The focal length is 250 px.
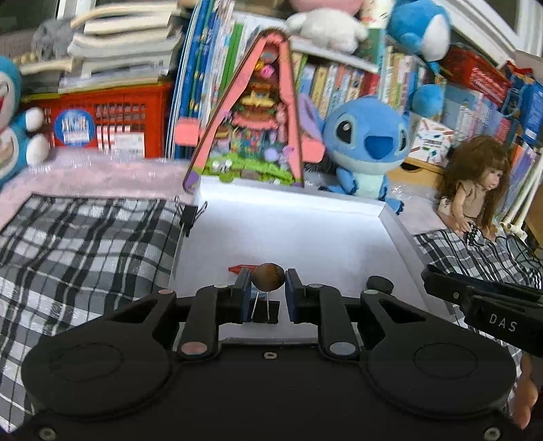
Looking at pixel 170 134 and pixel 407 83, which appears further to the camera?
pixel 407 83

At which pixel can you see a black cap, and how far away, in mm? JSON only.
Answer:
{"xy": [379, 282], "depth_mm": 272}

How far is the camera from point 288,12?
51.2 centimetres

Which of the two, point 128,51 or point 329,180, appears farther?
point 329,180

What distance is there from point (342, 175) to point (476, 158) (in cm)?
32.6

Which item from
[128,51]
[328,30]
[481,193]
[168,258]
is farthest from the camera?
[481,193]

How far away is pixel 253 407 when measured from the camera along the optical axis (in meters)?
0.040

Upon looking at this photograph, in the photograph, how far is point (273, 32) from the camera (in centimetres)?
24.0

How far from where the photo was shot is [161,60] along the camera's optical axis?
0.306 metres

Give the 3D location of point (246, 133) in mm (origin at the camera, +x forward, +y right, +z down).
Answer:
(341, -33, -112)

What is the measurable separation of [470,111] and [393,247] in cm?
43.1

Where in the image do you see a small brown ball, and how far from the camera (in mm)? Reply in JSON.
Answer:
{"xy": [267, 276], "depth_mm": 156}

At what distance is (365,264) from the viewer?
1.000ft

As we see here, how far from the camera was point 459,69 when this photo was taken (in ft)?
1.402

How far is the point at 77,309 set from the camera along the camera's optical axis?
0.171 meters

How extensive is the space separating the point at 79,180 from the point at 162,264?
22.8cm

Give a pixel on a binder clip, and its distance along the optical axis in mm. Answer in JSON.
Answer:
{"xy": [261, 310], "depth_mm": 216}

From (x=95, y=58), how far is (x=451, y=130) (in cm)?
73.1

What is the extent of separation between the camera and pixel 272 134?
1.117ft

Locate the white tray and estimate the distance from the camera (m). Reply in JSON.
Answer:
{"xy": [400, 234], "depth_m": 0.344}

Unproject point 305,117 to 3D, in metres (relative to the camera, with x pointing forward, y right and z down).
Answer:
(0.385, 0.057, -0.156)
